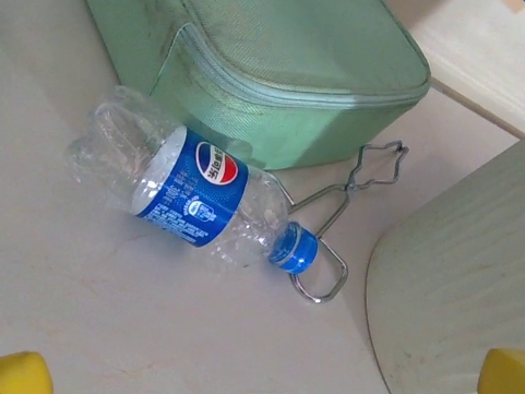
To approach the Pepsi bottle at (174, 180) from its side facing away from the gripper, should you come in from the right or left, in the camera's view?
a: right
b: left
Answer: b
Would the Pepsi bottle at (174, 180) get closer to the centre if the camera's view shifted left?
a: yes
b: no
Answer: a
